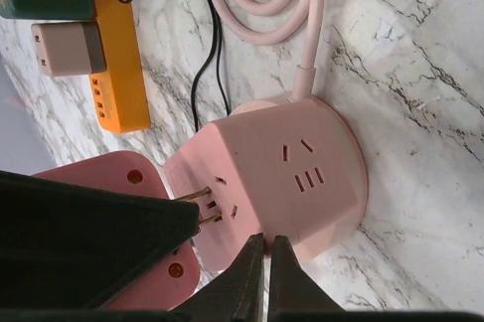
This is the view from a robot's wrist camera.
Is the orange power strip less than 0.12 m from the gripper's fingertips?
No.
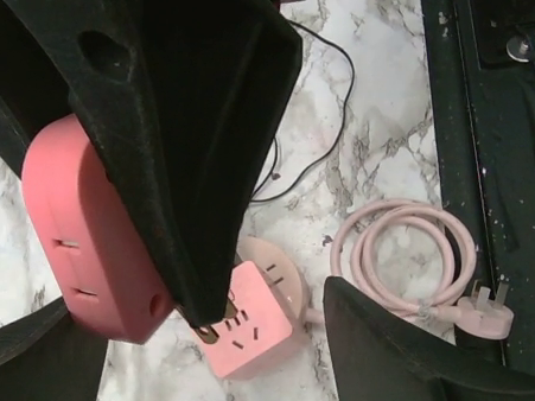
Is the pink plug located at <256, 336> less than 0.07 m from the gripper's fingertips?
No.
